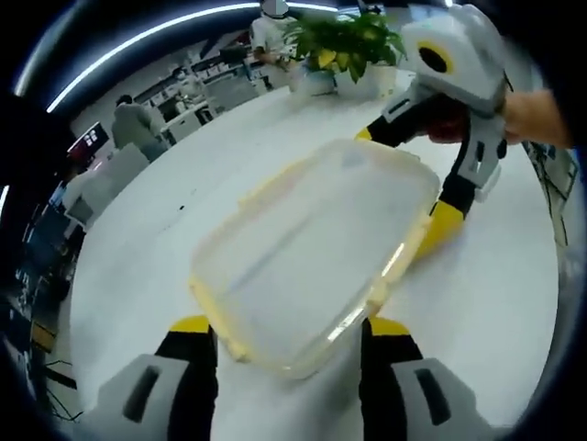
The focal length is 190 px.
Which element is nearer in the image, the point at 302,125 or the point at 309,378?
the point at 309,378

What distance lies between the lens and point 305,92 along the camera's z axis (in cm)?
61.2

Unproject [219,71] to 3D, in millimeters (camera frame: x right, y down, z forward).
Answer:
(-1824, -4001, 3495)

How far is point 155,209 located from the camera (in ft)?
1.12

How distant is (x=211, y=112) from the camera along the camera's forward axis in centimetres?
207.9

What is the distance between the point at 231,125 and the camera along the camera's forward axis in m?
0.57

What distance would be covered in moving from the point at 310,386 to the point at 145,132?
238.5 centimetres

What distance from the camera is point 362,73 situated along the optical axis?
1.199 feet

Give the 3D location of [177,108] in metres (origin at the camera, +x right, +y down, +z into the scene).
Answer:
(-2.755, -2.883, 3.448)

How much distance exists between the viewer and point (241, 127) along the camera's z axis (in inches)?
20.29

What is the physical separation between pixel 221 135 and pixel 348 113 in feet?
1.24

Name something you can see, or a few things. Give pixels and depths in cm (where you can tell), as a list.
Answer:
- clear plastic food container (312,248)
- white table (165,257): 23.3 cm

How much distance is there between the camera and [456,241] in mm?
141

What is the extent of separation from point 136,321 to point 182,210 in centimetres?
19.8

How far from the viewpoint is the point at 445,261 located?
134 millimetres

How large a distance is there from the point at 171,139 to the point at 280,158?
8.335 ft

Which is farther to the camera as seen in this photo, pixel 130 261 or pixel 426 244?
pixel 130 261

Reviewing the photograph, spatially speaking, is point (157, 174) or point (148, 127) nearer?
point (157, 174)
